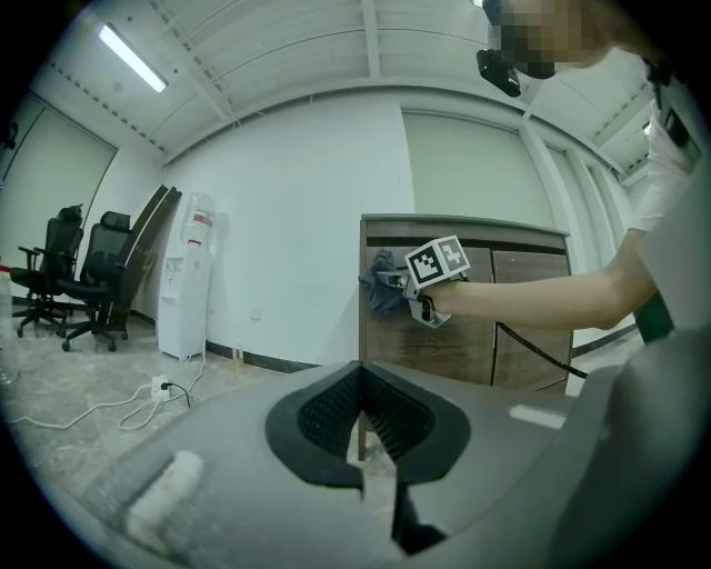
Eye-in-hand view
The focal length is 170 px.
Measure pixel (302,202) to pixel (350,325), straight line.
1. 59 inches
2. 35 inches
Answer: 2
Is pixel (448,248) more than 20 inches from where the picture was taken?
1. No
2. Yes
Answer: 1
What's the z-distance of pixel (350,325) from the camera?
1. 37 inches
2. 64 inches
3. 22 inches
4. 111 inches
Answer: 1
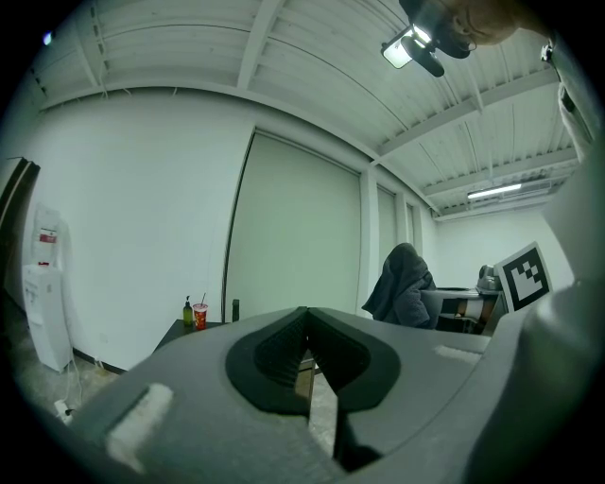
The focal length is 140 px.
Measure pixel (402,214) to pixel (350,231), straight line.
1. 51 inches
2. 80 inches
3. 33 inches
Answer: 1
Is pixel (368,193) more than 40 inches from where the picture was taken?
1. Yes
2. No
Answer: 1
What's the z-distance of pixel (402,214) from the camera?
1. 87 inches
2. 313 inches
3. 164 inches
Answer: 1
